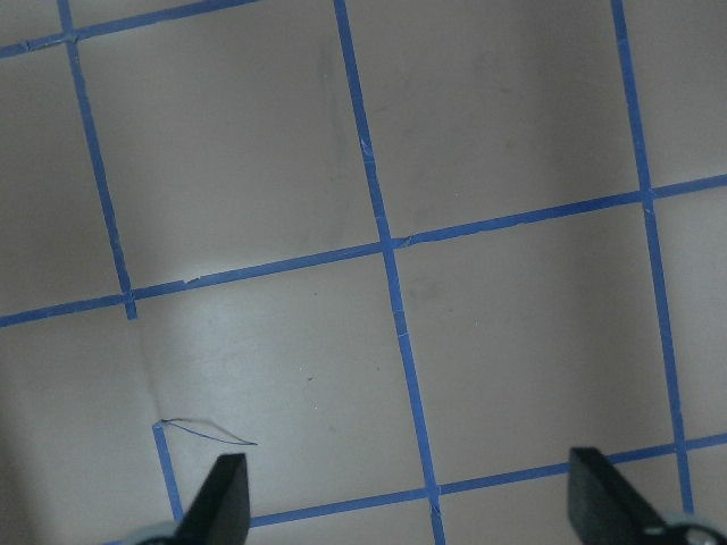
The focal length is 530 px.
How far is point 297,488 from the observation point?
1.671 feet

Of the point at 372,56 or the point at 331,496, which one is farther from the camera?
the point at 331,496

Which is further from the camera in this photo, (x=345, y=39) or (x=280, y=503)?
(x=280, y=503)

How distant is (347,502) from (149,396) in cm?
21.5

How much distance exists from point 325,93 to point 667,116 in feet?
1.00

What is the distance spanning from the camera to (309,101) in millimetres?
472

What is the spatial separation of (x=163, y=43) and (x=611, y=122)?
405 millimetres

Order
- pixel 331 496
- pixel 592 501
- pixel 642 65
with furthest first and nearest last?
pixel 331 496 > pixel 642 65 > pixel 592 501

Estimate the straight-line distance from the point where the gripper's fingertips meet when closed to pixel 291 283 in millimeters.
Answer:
342

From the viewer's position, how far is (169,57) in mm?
470

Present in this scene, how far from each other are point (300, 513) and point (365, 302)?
0.711 ft

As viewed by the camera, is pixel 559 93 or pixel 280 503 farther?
pixel 280 503

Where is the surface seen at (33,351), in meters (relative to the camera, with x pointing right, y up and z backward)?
(-0.316, -0.075, -0.500)

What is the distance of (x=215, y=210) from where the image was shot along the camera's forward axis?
0.48 metres

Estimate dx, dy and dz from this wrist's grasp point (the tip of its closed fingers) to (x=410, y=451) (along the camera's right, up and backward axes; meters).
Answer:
(0.031, -0.113, -0.343)

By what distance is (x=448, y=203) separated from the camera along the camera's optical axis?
18.86 inches

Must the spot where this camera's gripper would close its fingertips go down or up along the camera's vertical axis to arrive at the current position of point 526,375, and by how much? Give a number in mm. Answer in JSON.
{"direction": "down", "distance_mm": 38}

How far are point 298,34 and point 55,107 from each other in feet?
0.75

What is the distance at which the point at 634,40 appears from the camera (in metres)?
0.46

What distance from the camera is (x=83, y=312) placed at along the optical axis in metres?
0.50

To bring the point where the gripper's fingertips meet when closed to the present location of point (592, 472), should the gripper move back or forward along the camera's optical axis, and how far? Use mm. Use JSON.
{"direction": "back", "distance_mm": 31}

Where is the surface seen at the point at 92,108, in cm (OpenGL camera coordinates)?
(-24.7, 14.8, -47.6)

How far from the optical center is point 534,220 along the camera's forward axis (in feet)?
1.57

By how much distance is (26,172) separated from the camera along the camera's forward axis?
48.3 cm

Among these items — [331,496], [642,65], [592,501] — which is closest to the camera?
[592,501]

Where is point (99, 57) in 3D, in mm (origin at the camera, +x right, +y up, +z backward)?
(-238, 193, -471)

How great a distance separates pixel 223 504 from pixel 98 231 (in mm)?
433
